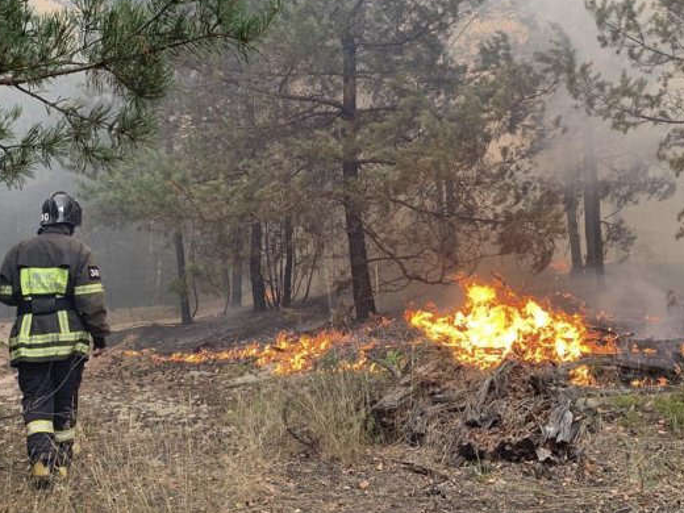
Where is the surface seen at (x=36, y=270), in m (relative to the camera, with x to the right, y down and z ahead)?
(-2.26, 0.10, 4.55)

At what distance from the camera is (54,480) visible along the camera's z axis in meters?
4.18

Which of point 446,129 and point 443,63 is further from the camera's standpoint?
point 443,63

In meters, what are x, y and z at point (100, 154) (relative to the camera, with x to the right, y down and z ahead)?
(-1.37, -0.58, 3.51)

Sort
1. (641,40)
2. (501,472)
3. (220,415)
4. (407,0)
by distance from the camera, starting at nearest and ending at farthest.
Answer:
(501,472) → (220,415) → (641,40) → (407,0)

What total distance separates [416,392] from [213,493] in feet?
7.02

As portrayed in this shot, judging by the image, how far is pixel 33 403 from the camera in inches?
167

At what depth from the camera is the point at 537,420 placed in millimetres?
4515

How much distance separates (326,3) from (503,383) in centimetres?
969

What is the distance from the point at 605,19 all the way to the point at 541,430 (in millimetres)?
9076

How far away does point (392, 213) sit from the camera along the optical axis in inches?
528

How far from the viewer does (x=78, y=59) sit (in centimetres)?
273

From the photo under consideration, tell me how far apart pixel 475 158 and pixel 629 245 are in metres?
12.2

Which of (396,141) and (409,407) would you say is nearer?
(409,407)

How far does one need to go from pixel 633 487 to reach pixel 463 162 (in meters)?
9.29

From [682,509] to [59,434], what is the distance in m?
3.96

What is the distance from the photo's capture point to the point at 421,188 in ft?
41.8

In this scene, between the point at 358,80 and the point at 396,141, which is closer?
the point at 396,141

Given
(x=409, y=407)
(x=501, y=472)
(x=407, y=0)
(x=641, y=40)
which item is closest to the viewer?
(x=501, y=472)

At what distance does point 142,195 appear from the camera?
12.0 m

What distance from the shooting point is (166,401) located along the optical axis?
24.6 ft

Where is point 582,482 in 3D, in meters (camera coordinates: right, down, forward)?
(1.48, 1.39, 3.89)

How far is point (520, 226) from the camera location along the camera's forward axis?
12.9 meters
